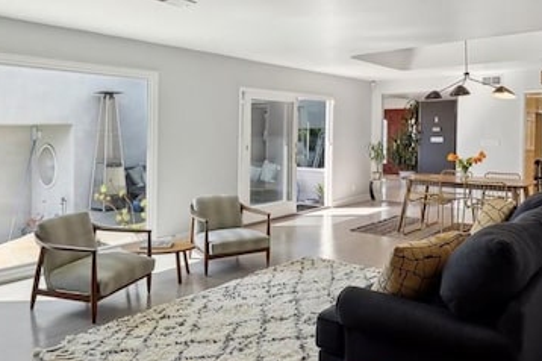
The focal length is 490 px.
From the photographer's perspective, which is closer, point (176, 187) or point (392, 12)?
point (392, 12)

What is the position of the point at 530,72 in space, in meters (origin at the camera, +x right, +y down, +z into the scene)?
(4.30, -1.80, 7.98)

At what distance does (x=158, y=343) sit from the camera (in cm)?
329

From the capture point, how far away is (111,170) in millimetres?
6819

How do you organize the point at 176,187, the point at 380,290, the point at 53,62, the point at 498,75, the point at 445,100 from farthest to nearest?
1. the point at 445,100
2. the point at 498,75
3. the point at 176,187
4. the point at 53,62
5. the point at 380,290

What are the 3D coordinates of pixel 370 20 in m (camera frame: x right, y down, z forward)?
(0.92, -1.49, 4.45)

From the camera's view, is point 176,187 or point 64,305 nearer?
point 64,305

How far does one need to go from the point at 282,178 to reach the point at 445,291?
5922mm

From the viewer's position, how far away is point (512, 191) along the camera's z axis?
244 inches

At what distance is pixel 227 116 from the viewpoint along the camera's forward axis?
265 inches

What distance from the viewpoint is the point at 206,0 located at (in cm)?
375

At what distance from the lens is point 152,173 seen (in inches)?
230

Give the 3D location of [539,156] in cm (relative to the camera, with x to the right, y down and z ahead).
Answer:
(565, -51, 1028)

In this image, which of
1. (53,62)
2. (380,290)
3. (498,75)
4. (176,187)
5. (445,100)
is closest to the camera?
(380,290)

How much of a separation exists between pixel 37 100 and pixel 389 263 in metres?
5.35

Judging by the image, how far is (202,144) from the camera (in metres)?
6.41

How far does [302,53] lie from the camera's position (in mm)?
6383

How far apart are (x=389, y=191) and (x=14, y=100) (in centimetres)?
797

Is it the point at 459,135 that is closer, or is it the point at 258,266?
the point at 258,266

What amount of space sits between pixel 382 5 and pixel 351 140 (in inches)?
222

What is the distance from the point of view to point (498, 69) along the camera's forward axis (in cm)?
809

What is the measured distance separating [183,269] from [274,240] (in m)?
1.55

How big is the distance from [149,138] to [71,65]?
1.25 meters
